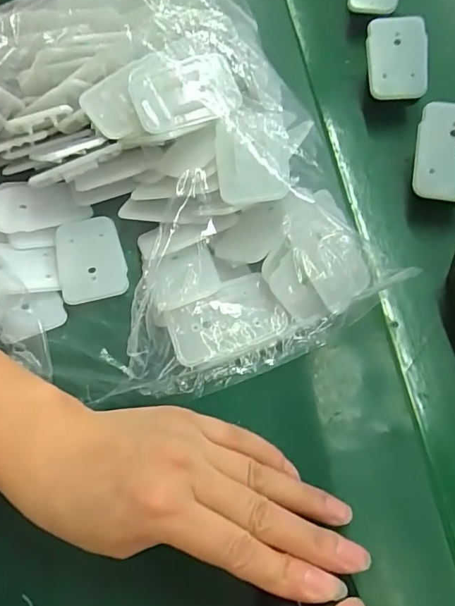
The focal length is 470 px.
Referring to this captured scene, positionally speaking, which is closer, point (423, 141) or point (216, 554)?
point (216, 554)

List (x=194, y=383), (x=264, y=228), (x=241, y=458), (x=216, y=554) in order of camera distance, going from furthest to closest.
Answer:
(x=264, y=228) > (x=194, y=383) > (x=241, y=458) > (x=216, y=554)

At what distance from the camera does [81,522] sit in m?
0.201

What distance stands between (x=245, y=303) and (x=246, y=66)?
0.520ft

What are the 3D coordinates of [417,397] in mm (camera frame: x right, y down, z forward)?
(109, 54, 268)

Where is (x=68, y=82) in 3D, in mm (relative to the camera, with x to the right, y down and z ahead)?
(-111, -153, 326)

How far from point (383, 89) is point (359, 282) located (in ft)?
0.534

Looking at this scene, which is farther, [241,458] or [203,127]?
[203,127]

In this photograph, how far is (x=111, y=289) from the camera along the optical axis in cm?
31.4

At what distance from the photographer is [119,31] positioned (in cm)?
33.1

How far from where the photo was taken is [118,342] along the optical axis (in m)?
0.302

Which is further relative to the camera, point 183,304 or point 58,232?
point 58,232

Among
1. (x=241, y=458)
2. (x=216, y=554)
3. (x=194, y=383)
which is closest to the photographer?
(x=216, y=554)

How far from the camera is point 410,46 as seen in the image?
34.4 cm

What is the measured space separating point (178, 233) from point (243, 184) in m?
0.051

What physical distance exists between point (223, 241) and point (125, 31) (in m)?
0.163

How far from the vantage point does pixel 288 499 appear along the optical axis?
0.227 meters

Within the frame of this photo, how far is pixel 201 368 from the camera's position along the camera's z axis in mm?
273

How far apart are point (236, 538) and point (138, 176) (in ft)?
0.787

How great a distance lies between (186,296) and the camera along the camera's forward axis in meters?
0.278

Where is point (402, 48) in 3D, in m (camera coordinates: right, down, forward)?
(0.129, -0.188, 0.347)

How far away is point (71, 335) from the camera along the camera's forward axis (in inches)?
12.08

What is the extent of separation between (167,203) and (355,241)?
12.5cm
